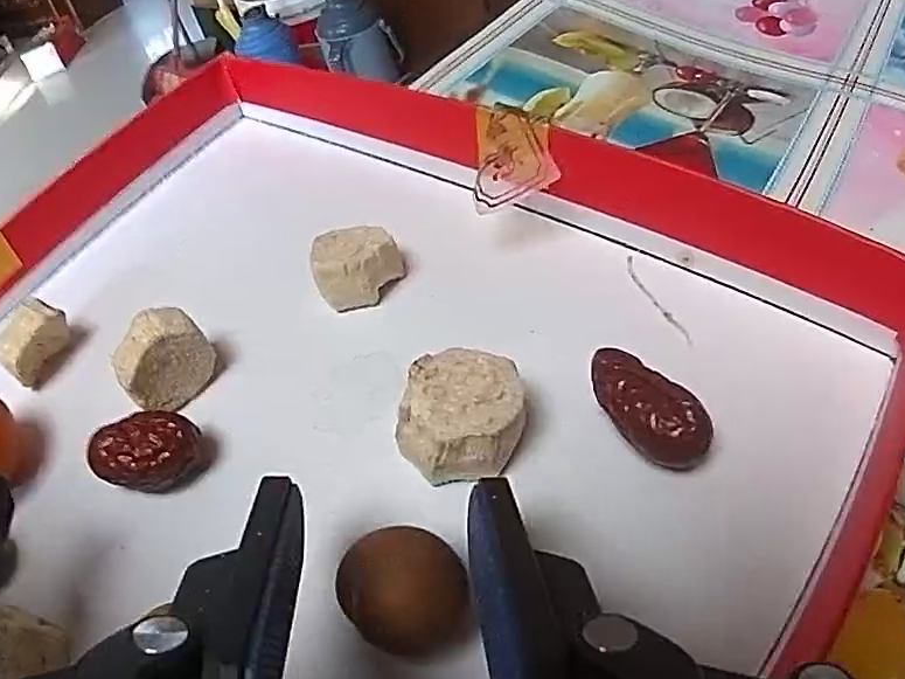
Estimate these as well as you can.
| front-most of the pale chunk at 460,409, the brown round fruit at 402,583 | the brown round fruit |
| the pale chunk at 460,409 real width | 26 mm |
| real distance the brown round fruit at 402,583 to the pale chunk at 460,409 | 43 mm |
